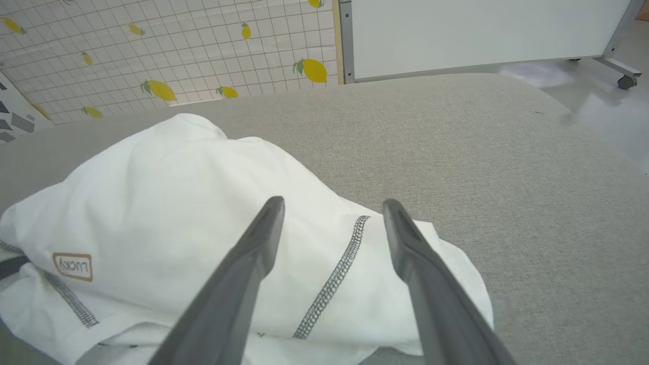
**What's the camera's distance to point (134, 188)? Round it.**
18 centimetres

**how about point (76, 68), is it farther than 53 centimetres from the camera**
yes

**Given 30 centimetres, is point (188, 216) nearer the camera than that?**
yes

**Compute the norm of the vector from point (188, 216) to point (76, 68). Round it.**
115 centimetres

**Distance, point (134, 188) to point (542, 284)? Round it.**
31 centimetres

